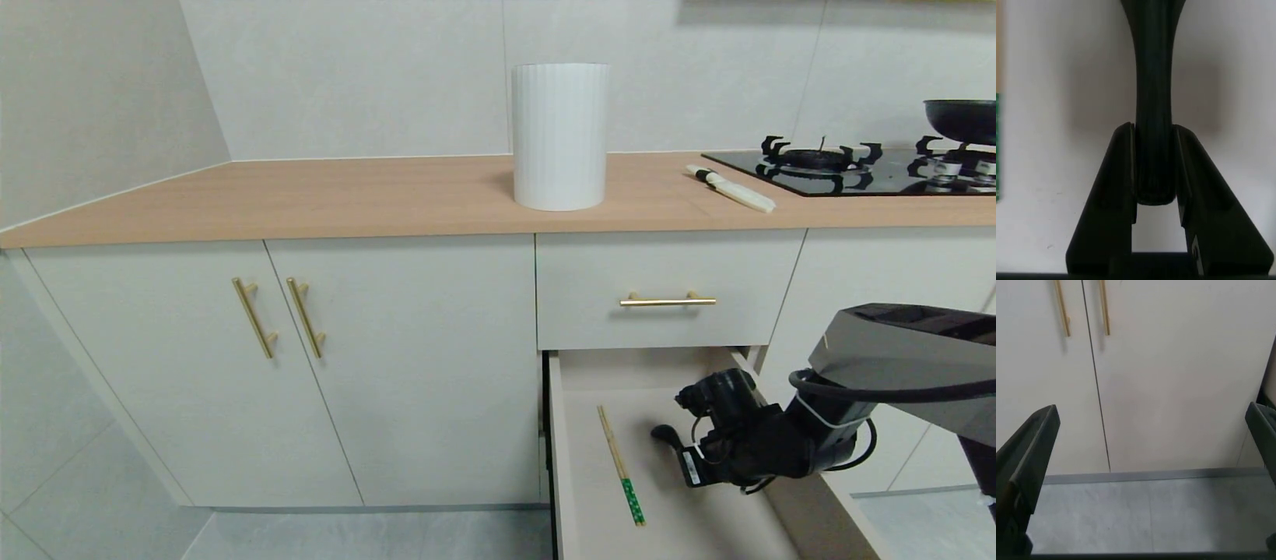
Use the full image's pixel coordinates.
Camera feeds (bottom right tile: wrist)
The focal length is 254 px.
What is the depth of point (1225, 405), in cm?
68.4
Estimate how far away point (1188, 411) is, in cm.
69.2
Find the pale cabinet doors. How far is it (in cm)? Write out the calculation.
Position in the image: (1182, 373)
Opposite edges: (1097, 375), (1262, 375)
Apparent span = 1262 - 1097 = 165 px
Real span ~ 41.1 cm
Depth = focal length * real span / apparent span = 254 * 41.1 / 165 = 63.3 cm
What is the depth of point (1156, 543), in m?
0.764
